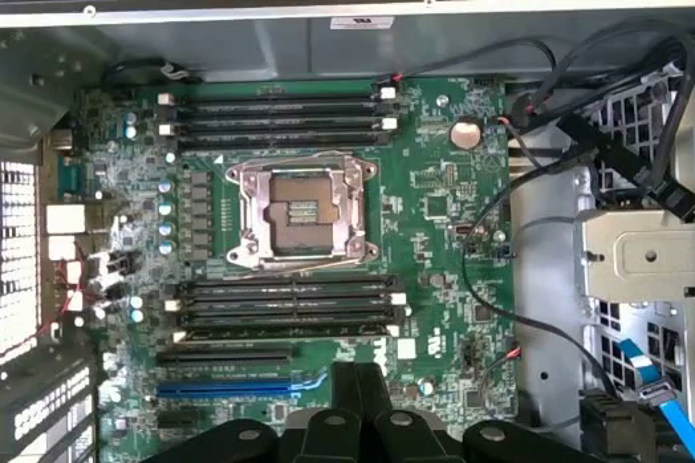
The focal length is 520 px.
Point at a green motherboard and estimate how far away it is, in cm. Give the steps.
Position in the image: (173, 191)
Edge pixels: (126, 279), (509, 249)
Span in pixels = sqrt((509 - 126)**2 + (279 - 249)**2) = 384 px
Physical span ~ 26.0 cm
Distance = focal length * physical span / span in pixels = 520 * 26.0 / 384 = 35.2 cm
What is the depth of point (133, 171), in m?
0.358
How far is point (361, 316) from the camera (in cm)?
34.8
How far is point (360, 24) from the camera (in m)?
0.255
